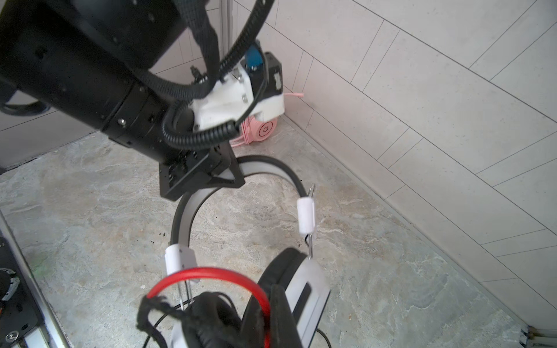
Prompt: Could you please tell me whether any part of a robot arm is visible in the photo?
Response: Yes, it is.

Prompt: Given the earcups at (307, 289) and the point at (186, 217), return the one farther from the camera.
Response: the point at (186, 217)

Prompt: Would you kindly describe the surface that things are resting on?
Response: They are resting on a grey, stone-patterned surface.

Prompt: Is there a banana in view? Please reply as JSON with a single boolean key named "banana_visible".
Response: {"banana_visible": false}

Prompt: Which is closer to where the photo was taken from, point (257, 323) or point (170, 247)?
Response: point (257, 323)

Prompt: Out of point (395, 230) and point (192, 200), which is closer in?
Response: point (192, 200)

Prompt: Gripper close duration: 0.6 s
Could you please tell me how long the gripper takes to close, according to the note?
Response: 0.6 s

